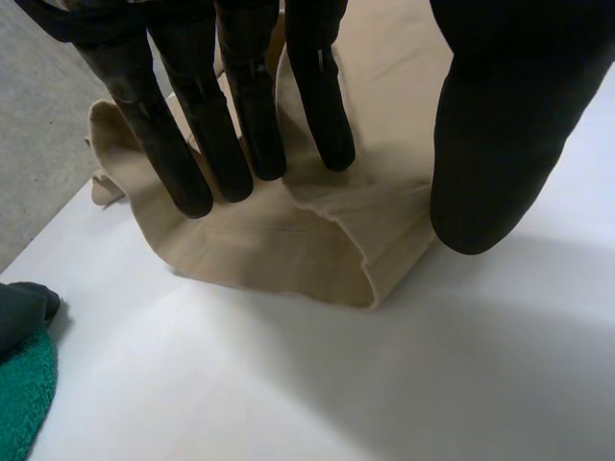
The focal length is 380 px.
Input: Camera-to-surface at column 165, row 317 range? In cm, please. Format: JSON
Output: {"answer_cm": 20.0}
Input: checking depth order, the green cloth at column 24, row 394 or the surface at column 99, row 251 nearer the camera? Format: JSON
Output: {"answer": "green cloth at column 24, row 394"}
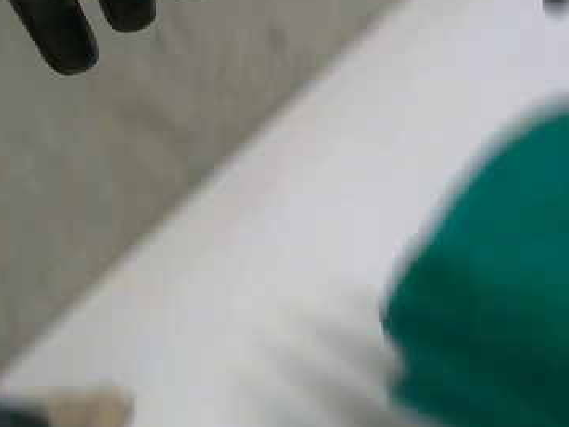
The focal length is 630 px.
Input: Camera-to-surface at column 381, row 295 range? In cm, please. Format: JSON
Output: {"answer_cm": 33.4}
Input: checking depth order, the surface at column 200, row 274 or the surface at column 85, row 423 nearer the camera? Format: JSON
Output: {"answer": "surface at column 85, row 423"}
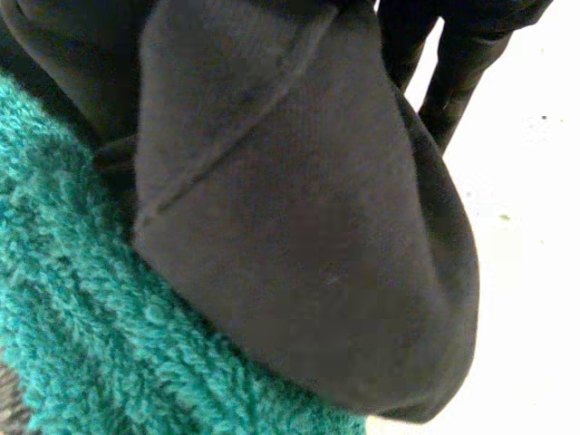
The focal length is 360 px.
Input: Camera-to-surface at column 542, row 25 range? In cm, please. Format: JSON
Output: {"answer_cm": 48.3}
